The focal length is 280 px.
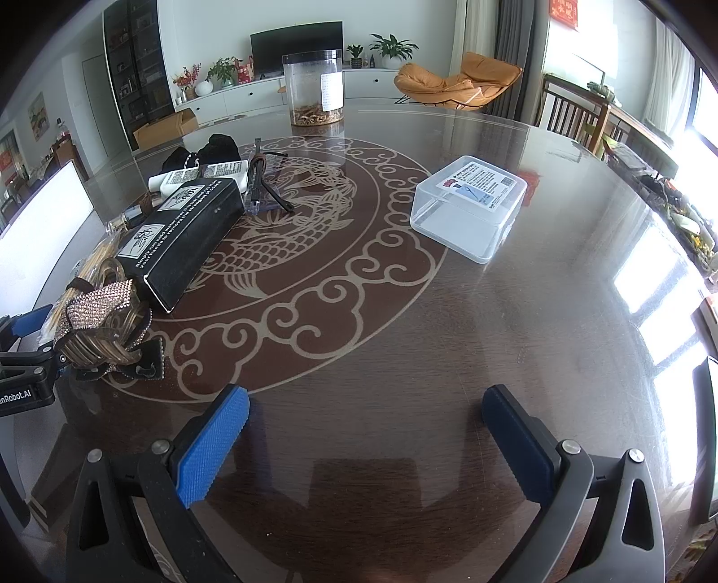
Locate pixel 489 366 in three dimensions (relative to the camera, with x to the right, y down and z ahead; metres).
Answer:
(0.062, 0.029, 0.124)

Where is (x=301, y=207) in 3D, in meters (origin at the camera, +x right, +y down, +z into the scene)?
(-0.048, -0.078, 0.201)

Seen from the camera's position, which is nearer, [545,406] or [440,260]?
[545,406]

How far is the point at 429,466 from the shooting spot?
0.321 ft

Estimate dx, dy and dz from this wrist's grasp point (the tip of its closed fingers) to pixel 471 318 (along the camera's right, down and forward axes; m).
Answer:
(0.057, -0.031, 0.011)

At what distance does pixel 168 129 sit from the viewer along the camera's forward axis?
5.820ft

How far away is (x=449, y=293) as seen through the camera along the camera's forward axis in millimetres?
150

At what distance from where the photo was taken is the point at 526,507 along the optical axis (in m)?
0.081

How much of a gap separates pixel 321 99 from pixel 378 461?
0.422 meters

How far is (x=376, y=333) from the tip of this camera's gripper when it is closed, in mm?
25

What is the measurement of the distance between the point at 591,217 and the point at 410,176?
0.209m

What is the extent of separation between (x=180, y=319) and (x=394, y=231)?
0.491 feet

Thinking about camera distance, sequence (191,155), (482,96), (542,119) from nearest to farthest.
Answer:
1. (191,155)
2. (482,96)
3. (542,119)

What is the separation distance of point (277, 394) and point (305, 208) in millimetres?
143

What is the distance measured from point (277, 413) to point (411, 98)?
204.5 centimetres

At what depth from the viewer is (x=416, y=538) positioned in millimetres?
79

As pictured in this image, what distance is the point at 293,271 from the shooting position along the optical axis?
0.528 ft

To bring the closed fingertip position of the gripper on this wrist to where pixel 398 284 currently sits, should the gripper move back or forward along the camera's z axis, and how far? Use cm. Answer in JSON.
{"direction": "forward", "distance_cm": 2.5}

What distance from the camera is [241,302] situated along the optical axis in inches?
5.81

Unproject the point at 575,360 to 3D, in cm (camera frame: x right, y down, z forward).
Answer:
(12.2, 3.0, 12.2)

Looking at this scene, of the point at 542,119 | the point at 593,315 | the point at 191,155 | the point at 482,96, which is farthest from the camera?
the point at 542,119

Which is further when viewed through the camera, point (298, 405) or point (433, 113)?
point (433, 113)

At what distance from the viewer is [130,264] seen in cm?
12.2

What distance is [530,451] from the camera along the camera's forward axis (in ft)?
0.212

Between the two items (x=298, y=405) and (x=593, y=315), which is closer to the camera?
(x=298, y=405)

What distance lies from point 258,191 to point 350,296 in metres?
0.134

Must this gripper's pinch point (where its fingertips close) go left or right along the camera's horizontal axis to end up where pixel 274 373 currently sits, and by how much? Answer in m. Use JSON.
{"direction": "left", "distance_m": 0.043}
